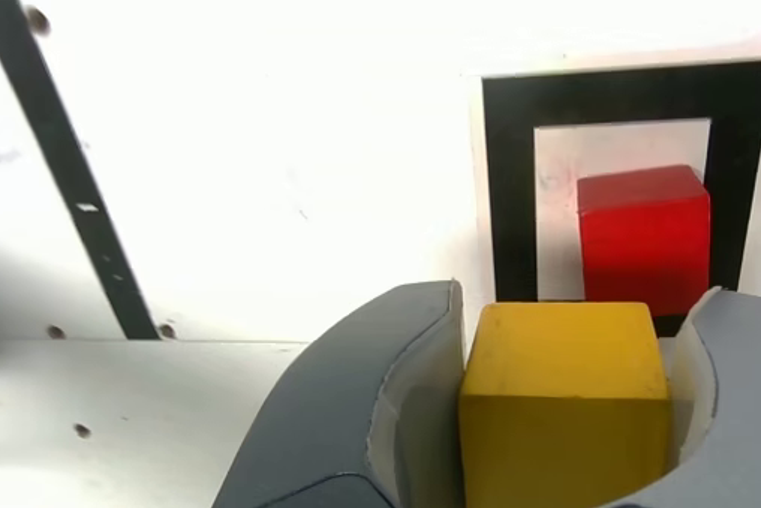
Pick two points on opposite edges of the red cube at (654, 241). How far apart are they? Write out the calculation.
Physical span: about 4.0 cm
Edge pixels: (581, 247), (709, 237)
Span in the image = sqrt((709 - 581)^2 + (247 - 237)^2) = 128 px
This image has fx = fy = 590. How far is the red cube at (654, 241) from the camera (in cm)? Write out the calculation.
Distance from the camera = focal length * physical span / span in the image = 590 * 4.0 / 128 = 18.4 cm
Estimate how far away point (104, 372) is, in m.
0.309
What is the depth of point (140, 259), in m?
0.268
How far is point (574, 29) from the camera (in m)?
0.195
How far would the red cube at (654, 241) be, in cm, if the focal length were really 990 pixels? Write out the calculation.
Distance from the camera = focal length * physical span / span in the image = 990 * 4.0 / 128 = 30.9 cm
